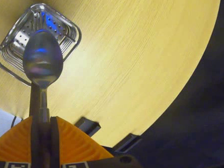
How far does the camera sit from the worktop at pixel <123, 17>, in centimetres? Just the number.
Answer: 28.9
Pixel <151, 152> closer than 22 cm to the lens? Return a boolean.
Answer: False
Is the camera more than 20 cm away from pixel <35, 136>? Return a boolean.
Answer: False
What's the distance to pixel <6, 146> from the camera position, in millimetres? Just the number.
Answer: 82
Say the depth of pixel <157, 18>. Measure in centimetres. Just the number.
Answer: 31.8
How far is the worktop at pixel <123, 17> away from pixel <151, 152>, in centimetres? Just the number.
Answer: 49.3
